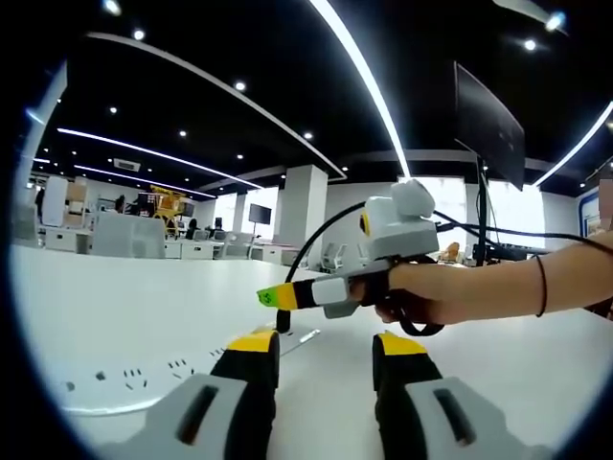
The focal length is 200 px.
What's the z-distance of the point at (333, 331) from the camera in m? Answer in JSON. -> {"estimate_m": 0.24}
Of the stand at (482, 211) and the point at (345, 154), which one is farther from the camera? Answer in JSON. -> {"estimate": "point at (345, 154)"}
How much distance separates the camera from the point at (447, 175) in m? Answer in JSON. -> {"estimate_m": 4.01}
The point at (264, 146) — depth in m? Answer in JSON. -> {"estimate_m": 3.92}
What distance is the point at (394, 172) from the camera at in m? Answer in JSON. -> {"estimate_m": 4.53}
